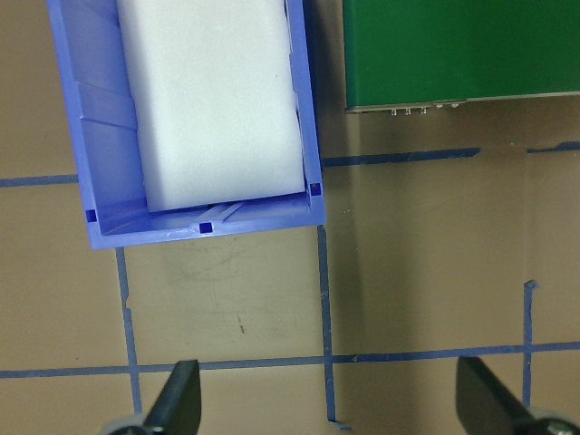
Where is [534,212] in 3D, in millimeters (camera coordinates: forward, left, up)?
(470, -270, 6)

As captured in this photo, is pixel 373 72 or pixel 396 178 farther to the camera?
pixel 396 178

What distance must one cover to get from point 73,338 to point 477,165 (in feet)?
1.70

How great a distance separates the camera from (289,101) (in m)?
0.43

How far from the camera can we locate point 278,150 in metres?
0.44

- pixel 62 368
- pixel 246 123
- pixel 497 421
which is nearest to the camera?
pixel 497 421

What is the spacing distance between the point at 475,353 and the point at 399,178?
0.23 meters

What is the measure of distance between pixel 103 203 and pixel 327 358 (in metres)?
0.31

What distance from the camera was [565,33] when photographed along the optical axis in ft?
1.26

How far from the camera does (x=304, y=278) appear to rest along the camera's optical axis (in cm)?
49.1

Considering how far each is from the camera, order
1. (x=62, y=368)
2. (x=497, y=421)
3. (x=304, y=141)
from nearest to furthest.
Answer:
(x=497, y=421) < (x=304, y=141) < (x=62, y=368)

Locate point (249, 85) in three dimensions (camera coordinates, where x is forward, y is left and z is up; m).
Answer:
(0.431, 0.045, 0.136)

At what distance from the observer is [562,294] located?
482 millimetres

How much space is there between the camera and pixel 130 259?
1.627 ft

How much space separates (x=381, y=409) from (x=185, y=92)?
0.43m

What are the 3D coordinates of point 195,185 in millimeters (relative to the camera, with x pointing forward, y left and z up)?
(444, 104, 35)

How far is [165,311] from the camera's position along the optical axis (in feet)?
1.65

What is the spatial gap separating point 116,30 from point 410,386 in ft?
1.68

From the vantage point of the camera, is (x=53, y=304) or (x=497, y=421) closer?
(x=497, y=421)

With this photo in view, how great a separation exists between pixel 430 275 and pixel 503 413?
1.279ft

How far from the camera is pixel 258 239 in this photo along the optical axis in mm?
486

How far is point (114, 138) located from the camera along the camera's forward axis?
391 mm
